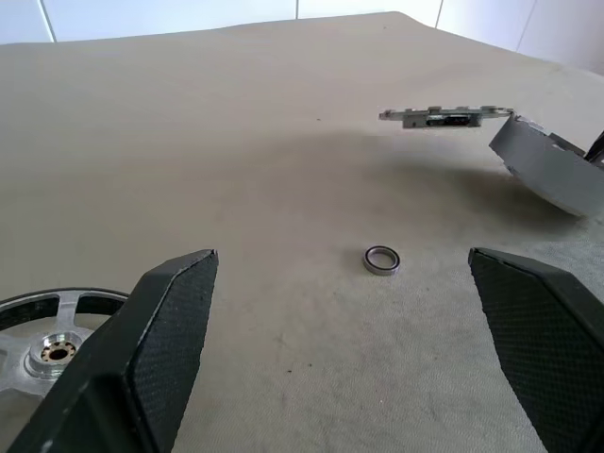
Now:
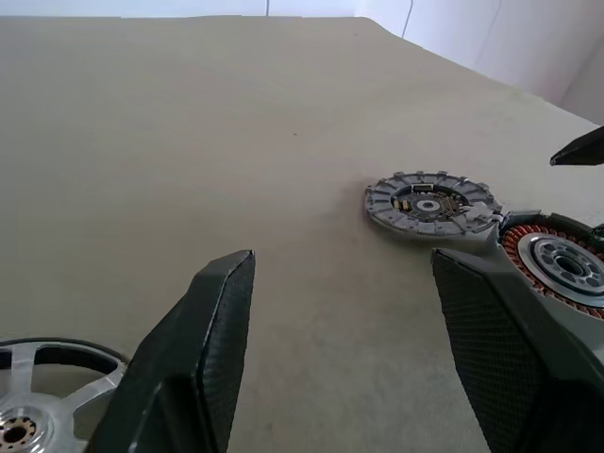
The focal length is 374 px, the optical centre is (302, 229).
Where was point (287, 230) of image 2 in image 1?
[313, 203]
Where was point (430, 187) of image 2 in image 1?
moved
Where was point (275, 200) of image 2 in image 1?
[302, 177]
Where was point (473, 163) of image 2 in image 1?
hidden
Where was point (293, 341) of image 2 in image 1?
[317, 298]
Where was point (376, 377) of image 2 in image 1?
[398, 330]
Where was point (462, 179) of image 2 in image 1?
moved
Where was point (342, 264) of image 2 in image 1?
[366, 231]
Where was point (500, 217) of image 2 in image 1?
moved
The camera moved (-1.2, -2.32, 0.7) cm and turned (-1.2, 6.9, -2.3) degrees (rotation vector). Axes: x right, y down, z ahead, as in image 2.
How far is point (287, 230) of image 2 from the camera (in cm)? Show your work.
Same point in image 1: (313, 203)
Lens distortion: small
Corrected for the turn = (313, 203) rotated by (1.2, -6.9, 2.3) degrees = (269, 195)
Shift in y = 195 - 230 = -35 px
Pixels from centre = 195 - 229 = -34 px
Depth = (focal length * move down - pixels from centre * move ahead) / shift = (374 * (-2.32) - (-34) * 0.7) / (-35) = (-867.68 - (-23.8)) / (-35) = -843.88 / (-35) = 24.1 cm
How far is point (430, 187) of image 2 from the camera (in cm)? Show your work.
Same point in image 1: it moved, so can't triangulate
Estimated depth ~ 26.6 cm
